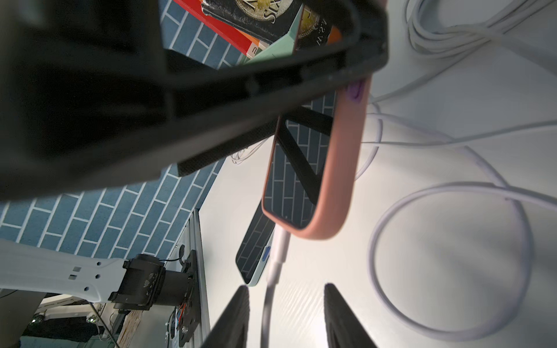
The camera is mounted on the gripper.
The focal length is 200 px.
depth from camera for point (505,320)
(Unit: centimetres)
approximately 10.0 cm
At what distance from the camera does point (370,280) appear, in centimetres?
approximately 15.6 cm
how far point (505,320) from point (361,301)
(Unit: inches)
approximately 3.1 in
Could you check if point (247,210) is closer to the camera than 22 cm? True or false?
false
